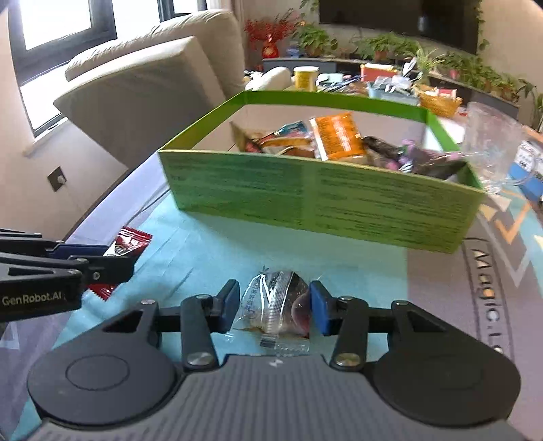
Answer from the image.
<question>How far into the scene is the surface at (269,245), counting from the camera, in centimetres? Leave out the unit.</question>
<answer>20.7</answer>
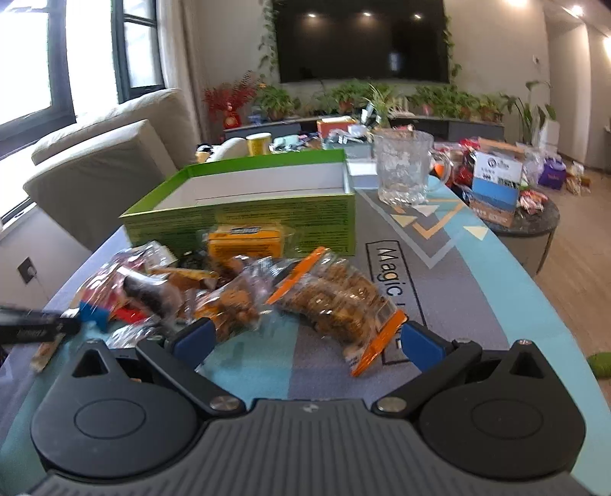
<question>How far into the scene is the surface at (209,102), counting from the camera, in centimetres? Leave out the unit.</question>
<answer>221.2</answer>
